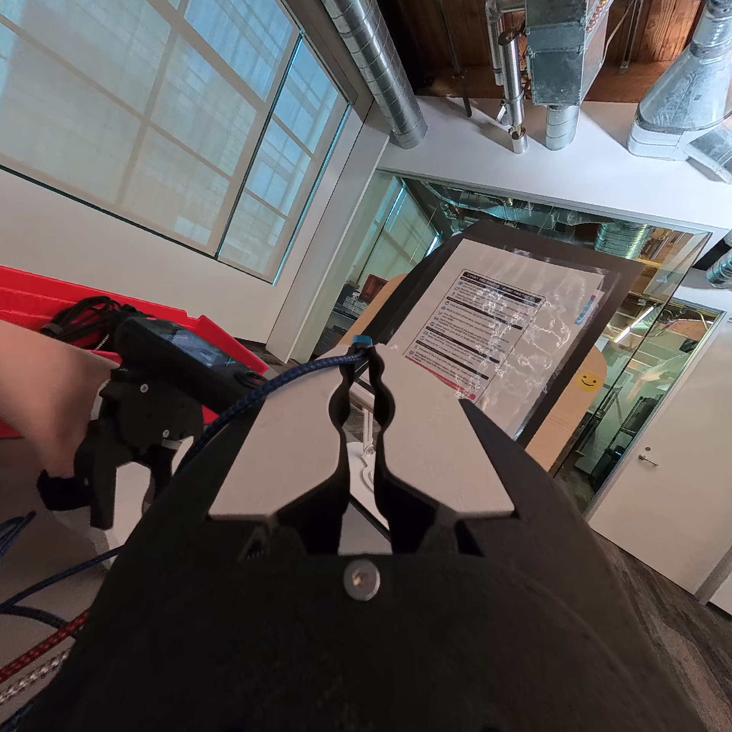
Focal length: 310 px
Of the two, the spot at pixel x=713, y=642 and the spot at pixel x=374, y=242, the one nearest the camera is the spot at pixel x=713, y=642.
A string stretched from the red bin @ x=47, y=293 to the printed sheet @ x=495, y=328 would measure 1.9 ft.
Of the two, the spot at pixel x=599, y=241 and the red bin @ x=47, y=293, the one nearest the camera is the red bin @ x=47, y=293.
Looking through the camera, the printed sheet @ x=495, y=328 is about 1.4 ft away.
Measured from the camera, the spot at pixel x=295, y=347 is 12.7 ft away.
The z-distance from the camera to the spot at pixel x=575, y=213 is 10.0 ft.
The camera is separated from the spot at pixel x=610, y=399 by 16.0 ft.
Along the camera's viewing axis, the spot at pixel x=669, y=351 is 10.5 ft out.
